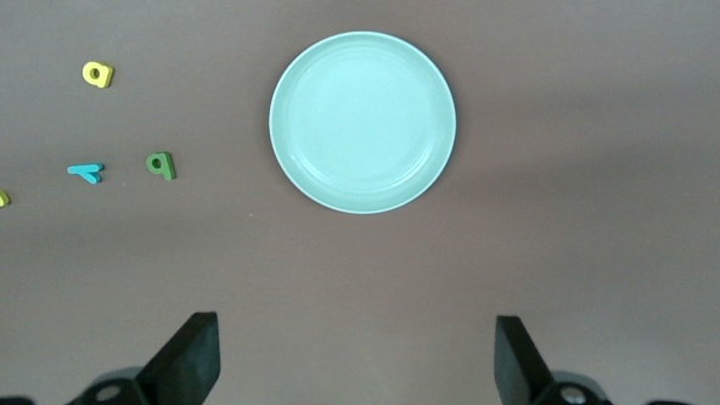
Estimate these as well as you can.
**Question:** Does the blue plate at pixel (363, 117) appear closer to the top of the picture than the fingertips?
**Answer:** yep

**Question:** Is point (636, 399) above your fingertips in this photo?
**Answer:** nope

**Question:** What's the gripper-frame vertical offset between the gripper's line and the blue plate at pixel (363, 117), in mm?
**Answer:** 60 millimetres up

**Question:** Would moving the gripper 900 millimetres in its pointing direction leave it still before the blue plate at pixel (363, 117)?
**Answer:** nope

